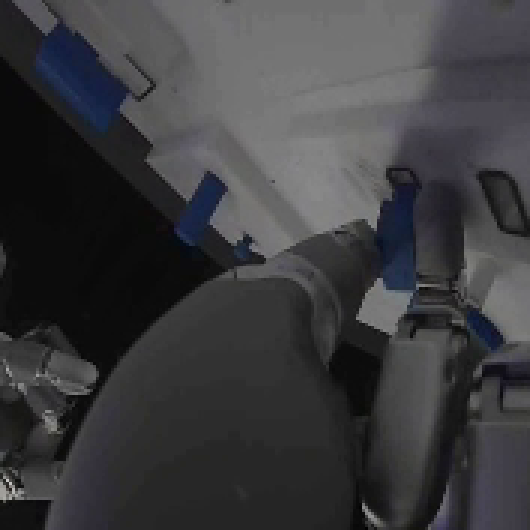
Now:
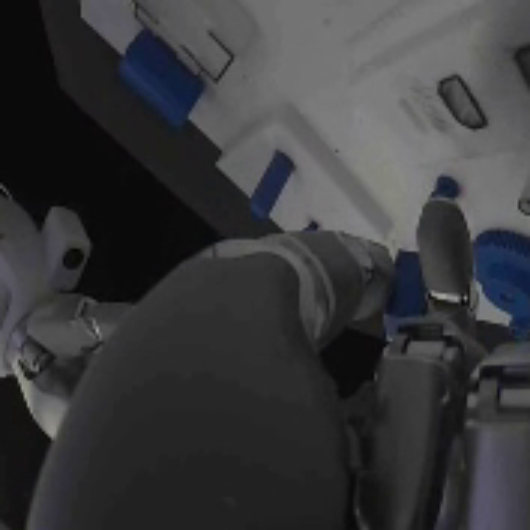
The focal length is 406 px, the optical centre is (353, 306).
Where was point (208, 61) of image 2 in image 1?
[128, 80]
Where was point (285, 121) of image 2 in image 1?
[216, 146]
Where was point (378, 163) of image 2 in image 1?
[315, 202]
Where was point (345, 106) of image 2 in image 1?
[281, 146]
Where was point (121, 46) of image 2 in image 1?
[42, 27]
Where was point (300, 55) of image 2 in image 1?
[232, 87]
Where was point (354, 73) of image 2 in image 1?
[291, 122]
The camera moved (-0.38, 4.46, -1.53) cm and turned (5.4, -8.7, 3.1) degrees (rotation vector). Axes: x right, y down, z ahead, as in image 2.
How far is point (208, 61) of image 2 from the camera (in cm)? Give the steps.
Same point in image 1: (128, 80)
Lens distortion: too large to triangulate
Depth by eye ≈ 20.2 cm
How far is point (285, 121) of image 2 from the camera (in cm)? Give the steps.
Same point in image 1: (216, 146)
Lens distortion: too large to triangulate
Depth by eye ≈ 23.6 cm
